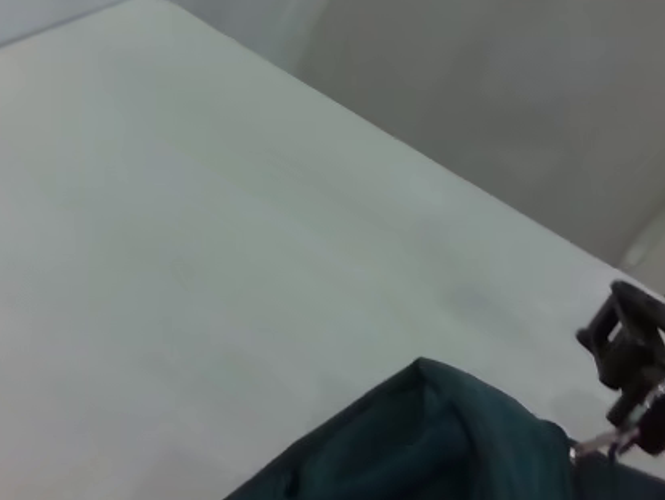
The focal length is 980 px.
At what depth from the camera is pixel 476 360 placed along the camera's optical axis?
0.620 m

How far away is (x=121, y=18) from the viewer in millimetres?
744

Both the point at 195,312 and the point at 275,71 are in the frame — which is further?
the point at 275,71

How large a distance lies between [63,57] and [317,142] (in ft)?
0.663

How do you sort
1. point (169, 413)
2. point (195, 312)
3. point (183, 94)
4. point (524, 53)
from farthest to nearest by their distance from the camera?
point (524, 53) > point (183, 94) > point (195, 312) > point (169, 413)

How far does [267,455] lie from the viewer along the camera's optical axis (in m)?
0.462

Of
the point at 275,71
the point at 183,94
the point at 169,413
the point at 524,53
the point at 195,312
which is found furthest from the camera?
the point at 524,53

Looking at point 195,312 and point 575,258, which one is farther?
point 575,258

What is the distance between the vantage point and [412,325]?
0.616m

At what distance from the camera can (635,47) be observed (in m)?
1.643

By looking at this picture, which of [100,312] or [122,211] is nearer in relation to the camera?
[100,312]

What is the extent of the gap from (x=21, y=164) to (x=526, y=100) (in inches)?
50.82

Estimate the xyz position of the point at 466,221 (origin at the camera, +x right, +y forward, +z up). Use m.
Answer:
(0.103, 0.769, 0.023)

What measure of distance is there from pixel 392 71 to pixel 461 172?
227 mm

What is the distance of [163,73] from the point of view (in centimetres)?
70.9

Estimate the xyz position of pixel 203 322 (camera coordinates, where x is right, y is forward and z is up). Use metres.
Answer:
(-0.068, 0.514, -0.038)

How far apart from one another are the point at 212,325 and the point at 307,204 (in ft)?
0.569

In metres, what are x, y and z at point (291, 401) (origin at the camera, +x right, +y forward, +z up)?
(-0.021, 0.501, -0.077)

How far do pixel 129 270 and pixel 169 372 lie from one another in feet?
0.235

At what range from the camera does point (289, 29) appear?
4.898ft

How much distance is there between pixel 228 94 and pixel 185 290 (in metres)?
0.255

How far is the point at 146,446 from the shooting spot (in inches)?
16.84

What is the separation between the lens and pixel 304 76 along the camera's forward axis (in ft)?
5.741
